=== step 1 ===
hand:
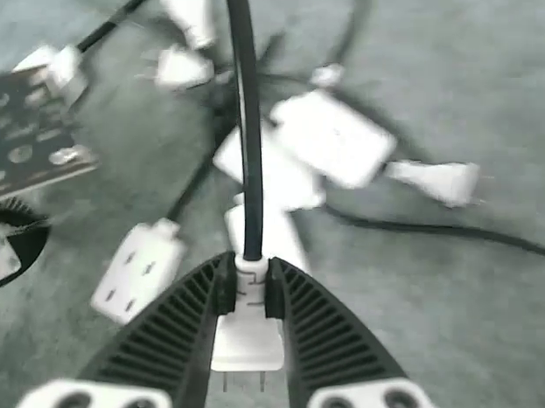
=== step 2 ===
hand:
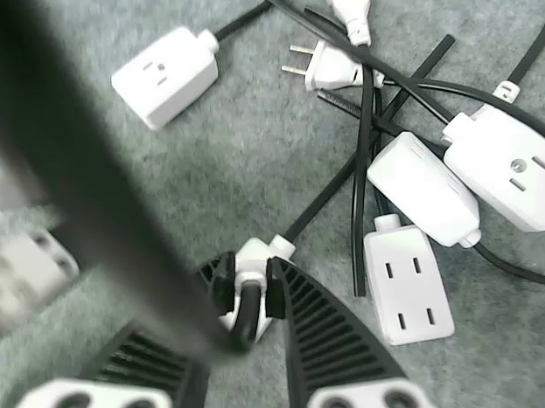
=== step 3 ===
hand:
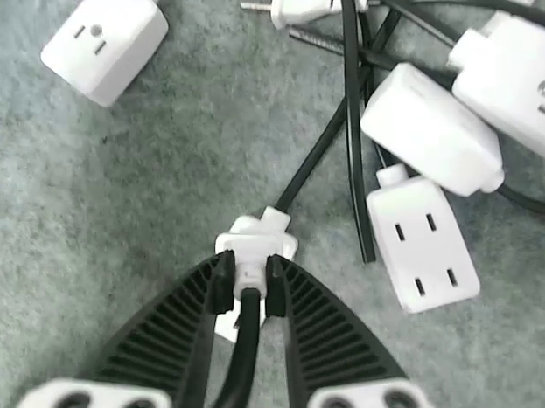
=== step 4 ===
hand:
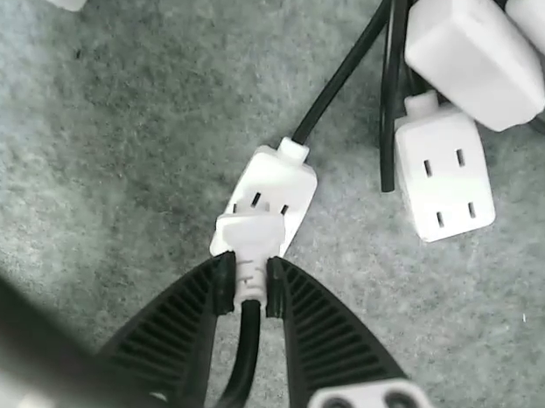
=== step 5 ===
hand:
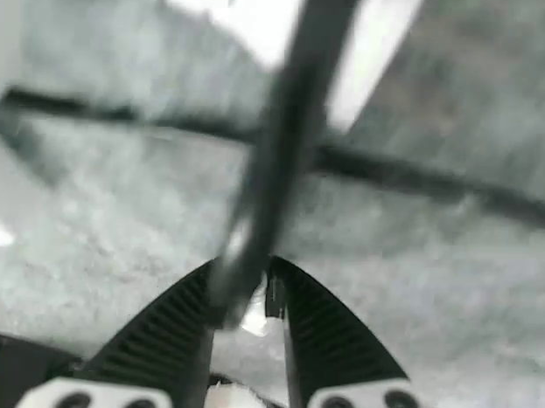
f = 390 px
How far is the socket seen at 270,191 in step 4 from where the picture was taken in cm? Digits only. 15.3
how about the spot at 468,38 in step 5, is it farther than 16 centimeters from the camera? No.
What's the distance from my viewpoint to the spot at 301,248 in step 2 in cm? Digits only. 19.8
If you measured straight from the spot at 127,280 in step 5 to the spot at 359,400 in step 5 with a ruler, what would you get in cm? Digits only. 11.3
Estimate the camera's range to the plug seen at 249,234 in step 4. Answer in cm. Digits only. 13.8
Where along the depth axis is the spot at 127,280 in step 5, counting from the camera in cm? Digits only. 15.9
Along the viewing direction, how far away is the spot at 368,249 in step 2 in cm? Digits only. 17.7
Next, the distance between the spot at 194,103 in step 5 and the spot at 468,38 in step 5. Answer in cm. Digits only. 5.3
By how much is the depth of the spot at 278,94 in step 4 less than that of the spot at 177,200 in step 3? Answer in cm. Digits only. 2.8
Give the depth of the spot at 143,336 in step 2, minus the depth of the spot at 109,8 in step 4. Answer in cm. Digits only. -5.7
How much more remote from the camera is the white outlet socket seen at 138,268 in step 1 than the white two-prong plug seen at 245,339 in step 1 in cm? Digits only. 7.8
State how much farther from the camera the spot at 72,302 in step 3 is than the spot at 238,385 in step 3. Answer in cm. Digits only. 9.7
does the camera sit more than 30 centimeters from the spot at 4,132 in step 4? No.
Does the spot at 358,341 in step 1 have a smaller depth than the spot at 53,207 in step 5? Yes.
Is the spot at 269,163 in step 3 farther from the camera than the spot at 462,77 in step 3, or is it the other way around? spot at 269,163 in step 3
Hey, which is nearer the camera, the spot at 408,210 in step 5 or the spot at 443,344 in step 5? spot at 408,210 in step 5
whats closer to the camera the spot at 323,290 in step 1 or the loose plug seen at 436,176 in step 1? spot at 323,290 in step 1
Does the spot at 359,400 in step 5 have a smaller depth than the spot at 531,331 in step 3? Yes.
